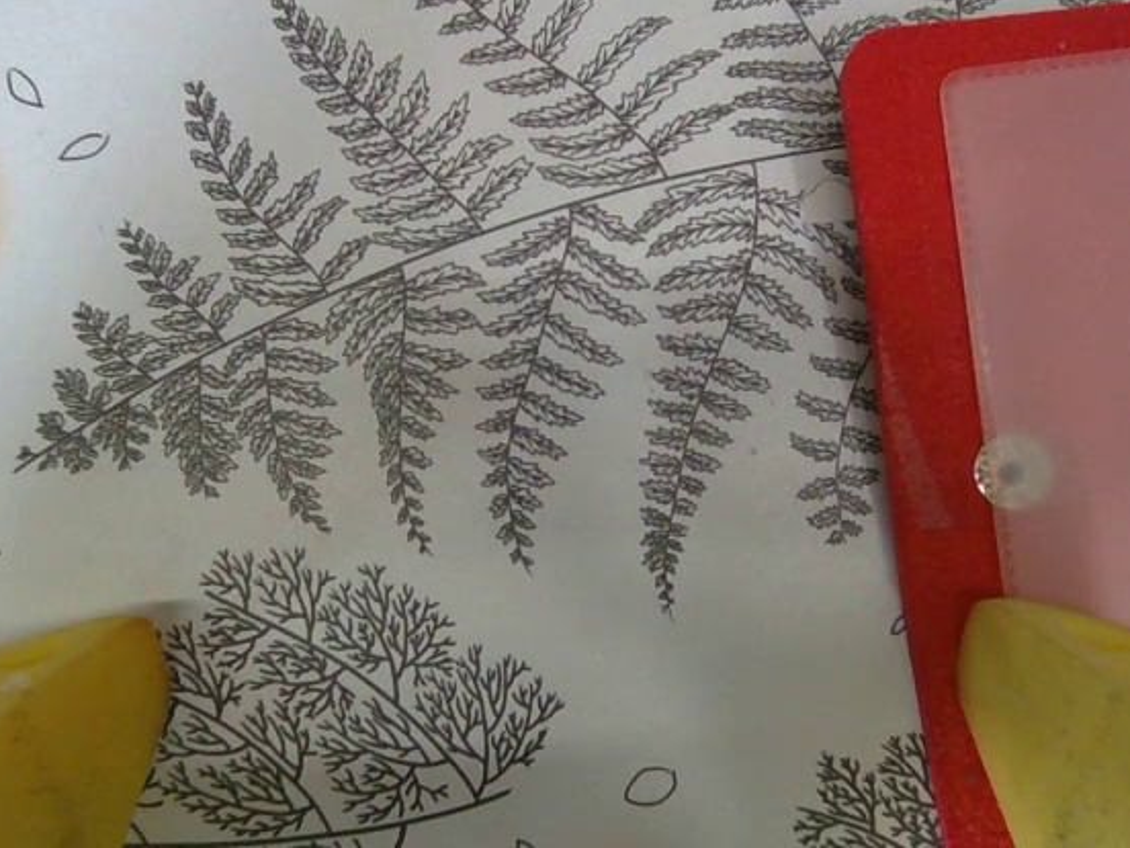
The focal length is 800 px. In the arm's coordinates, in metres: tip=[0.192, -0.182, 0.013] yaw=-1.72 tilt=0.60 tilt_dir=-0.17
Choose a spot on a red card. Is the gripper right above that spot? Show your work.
Red card: pixel (950, 539)
Spot straight below the gripper: (560, 644)
Error right in the picture ≈ 0.047 m
Error up in the picture ≈ 0.012 m
Picture right, in the arm's axes = (cos(yaw), sin(yaw)) = (cos(-1.72), sin(-1.72)) = (-0.149, -0.989)
Picture up, in the arm's axes = (-sin(yaw), cos(yaw)) = (0.989, -0.149)
Move = error right × picture right + error up × picture up = 0.047 × (-0.149, -0.989) + 0.012 × (0.989, -0.149) = (0.005, -0.048) m
Target = tip + move = (0.192, -0.182) + (0.005, -0.048) = (0.197, -0.230) m
Length of the move = √(0.005² + (-0.048)²) = 0.048 m
Lined up (within 0.02 m)? 0.048 ≥ 0.02, so no
